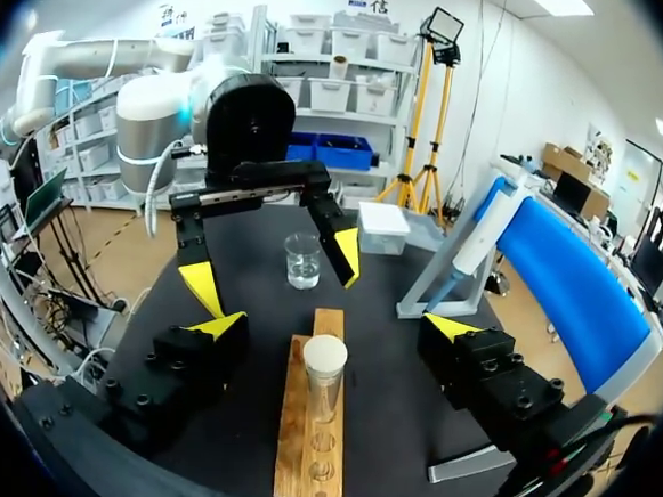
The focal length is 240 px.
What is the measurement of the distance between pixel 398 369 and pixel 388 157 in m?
2.186

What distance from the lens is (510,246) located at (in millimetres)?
206

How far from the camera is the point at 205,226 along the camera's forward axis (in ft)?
1.880

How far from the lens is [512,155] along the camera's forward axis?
208.9 cm

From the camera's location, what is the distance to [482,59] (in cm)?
148.5

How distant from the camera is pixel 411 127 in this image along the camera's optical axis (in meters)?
1.524

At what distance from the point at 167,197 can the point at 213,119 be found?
7.446 feet

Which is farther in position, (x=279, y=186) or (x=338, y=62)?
(x=338, y=62)

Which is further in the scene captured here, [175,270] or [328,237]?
[175,270]

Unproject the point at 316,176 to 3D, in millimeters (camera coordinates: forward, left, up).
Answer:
(196, 13, 61)

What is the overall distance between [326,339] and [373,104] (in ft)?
5.651

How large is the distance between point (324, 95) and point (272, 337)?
5.043ft

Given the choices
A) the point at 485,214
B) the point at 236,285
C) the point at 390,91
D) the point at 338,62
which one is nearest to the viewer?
the point at 485,214

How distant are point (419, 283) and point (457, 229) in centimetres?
10.7

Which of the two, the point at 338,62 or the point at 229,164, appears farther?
the point at 338,62

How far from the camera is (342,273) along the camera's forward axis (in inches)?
6.78

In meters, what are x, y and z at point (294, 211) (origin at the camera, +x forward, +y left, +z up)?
(0.675, 0.104, 0.105)

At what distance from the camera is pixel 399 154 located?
2040mm

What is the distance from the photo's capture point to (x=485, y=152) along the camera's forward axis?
2109 millimetres

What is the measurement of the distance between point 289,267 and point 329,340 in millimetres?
301

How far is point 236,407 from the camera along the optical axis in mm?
247

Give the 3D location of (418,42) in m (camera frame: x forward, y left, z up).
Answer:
(1.143, -0.609, 1.435)

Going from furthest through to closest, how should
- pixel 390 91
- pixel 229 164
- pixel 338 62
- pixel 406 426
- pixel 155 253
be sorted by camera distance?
pixel 155 253, pixel 390 91, pixel 338 62, pixel 406 426, pixel 229 164
